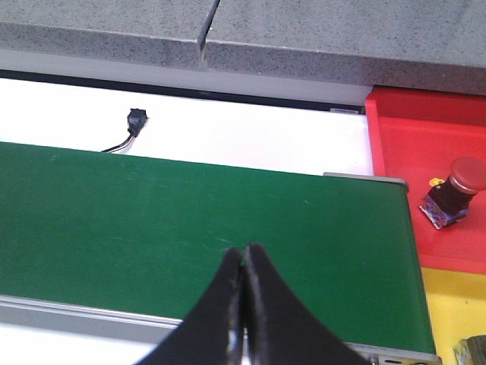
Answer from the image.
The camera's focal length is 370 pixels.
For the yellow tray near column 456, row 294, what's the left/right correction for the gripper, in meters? right by 0.196
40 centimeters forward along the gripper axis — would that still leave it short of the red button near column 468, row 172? no
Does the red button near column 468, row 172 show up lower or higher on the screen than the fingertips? higher
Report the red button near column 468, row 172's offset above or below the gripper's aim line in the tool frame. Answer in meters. down by 0.051
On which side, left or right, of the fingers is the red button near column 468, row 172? right
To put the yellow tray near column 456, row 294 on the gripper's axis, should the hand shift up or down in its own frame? down
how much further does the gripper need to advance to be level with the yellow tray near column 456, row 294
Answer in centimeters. 19.2
